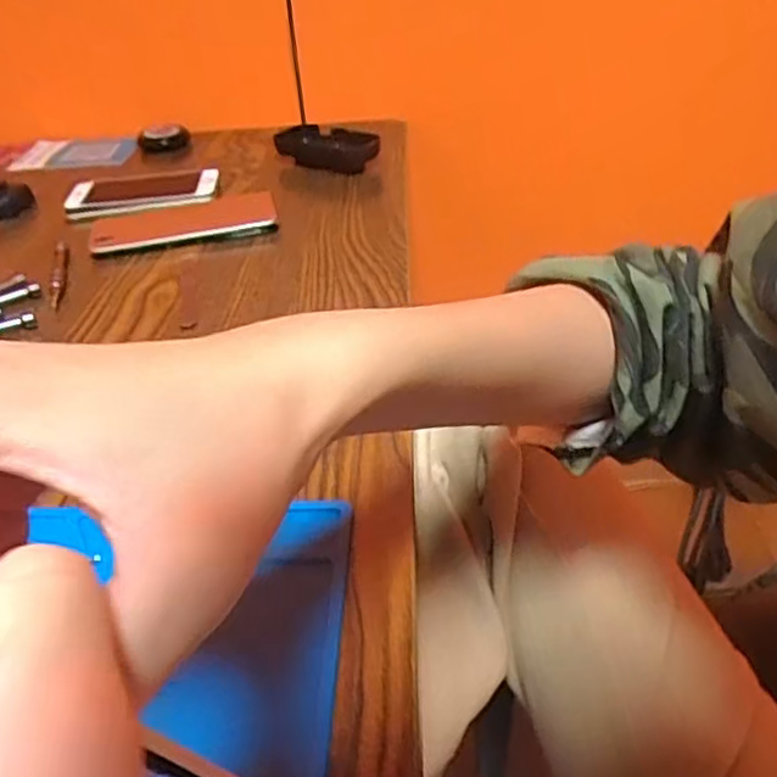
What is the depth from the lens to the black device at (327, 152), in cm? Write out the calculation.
Opposite edges: (273, 138), (377, 154)
Real size parallel to the image plane ≈ 10.5 cm
Apparent size = √((377 - 273)² + (154 - 138)²) = 105 px
Focal length ≈ 750 px
Depth = focal length · real size / apparent size = 750 · 10.5 / 105 = 75.0 cm
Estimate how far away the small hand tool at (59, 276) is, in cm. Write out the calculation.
Opposite edges: (64, 242), (53, 309)
Real size parallel to the image plane ≈ 5.2 cm
Apparent size = √((64 - 53)² + (309 - 242)²) = 68 px
Depth = focal length · real size / apparent size = 750 · 5.2 / 68 = 57.4 cm
